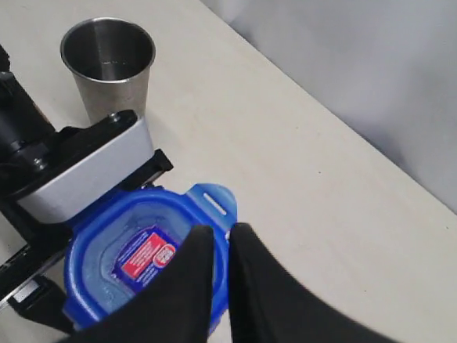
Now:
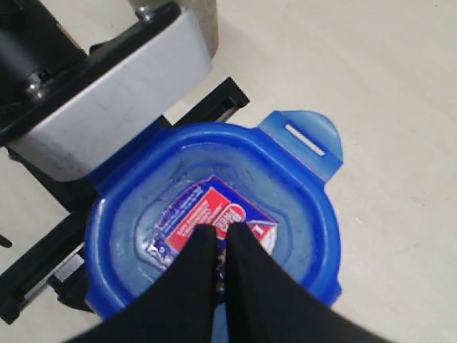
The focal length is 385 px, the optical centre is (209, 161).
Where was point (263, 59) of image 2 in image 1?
[176, 146]
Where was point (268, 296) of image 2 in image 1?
on the gripper
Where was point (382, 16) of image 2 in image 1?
[261, 129]
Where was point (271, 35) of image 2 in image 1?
[184, 129]
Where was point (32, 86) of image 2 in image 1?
[37, 161]
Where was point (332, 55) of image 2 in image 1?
[226, 151]
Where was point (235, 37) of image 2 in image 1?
[157, 126]
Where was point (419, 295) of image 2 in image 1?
hidden
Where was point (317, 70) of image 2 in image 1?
[214, 159]
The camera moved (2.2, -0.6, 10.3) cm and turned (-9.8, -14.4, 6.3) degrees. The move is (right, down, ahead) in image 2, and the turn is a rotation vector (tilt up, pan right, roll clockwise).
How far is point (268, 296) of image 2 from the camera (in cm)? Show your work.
In image 1: it moves with the camera, so can't triangulate
Estimated depth ≈ 7.5 cm
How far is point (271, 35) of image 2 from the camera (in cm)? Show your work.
In image 1: (184, 129)
Lens distortion: small
Corrected for the turn = (184, 129) rotated by (9.8, 14.4, -6.3) degrees = (275, 57)
Disparity in y = 57 − 35 = 22 px
Pixels from centre = 57 − 161 = -104 px
Depth = (focal length × move down − pixels from centre × move ahead) / disparity = (385 × (-0.6) − (-104) × 10.3) / 22 = (-231 − (-1071.2)) / 22 = 840.2 / 22 = 38.2 cm
